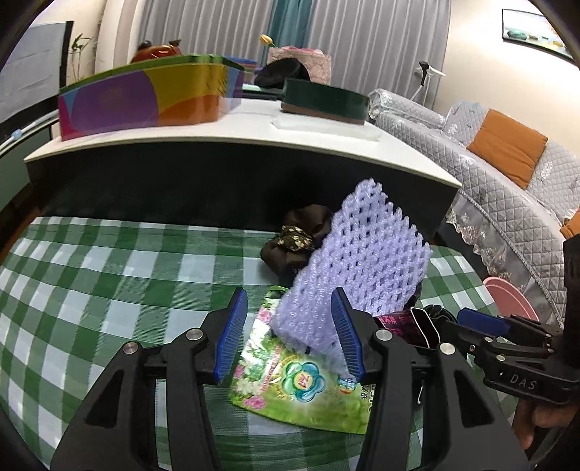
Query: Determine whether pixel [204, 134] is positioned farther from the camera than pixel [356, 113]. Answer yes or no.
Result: no
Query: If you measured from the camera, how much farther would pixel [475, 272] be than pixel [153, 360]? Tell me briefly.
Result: About 17.9 cm.
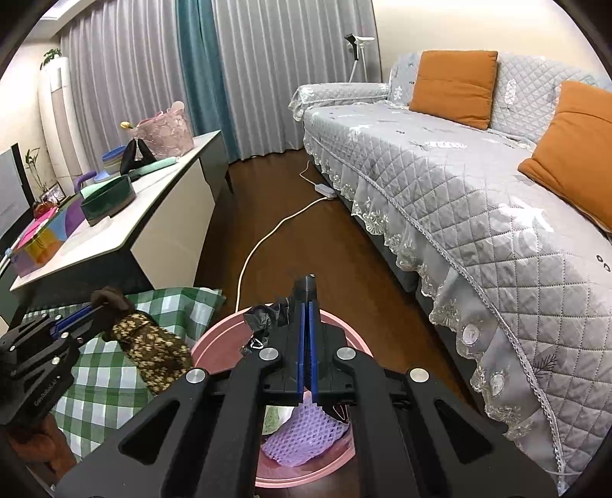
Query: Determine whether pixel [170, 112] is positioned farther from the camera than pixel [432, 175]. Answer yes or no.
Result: yes
